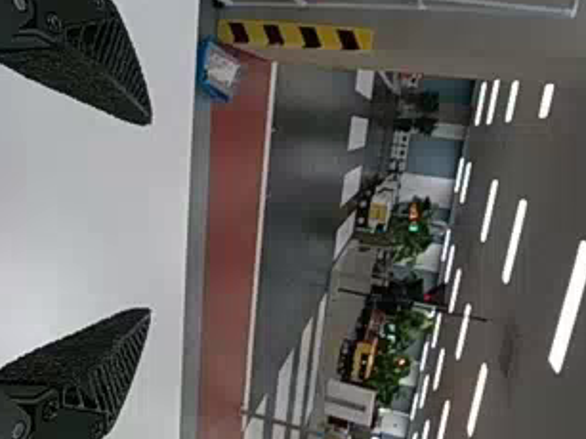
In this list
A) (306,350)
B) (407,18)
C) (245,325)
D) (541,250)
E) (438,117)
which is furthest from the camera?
(438,117)

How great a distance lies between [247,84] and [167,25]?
2.252 meters

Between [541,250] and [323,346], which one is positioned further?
[323,346]

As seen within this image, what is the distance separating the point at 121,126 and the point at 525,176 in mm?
6704

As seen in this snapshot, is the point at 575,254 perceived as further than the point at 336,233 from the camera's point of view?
No

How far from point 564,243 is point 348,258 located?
462.4 cm

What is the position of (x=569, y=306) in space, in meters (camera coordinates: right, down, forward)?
(2.555, 0.803, 3.691)

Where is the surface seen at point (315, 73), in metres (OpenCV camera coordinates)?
(0.233, -1.460, 4.108)

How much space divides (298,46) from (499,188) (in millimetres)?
6864

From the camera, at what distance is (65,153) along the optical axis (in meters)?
0.362

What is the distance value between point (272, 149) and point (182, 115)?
2.768 metres

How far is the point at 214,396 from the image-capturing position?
2930 mm

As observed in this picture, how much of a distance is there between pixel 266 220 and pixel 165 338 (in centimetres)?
282.7

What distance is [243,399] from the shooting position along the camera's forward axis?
3.581m

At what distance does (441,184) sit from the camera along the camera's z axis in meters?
14.319

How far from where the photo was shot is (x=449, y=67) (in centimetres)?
224.1

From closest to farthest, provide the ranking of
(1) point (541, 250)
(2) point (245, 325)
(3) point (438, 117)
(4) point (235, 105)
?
(4) point (235, 105)
(2) point (245, 325)
(1) point (541, 250)
(3) point (438, 117)

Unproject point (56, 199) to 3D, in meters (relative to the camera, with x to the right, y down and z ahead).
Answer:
(-0.203, -0.017, 0.361)

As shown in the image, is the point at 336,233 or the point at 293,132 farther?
the point at 336,233

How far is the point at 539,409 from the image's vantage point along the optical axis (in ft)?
13.143

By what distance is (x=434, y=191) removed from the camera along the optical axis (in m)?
14.449

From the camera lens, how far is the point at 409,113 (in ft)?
46.244

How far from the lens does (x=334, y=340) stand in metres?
8.582
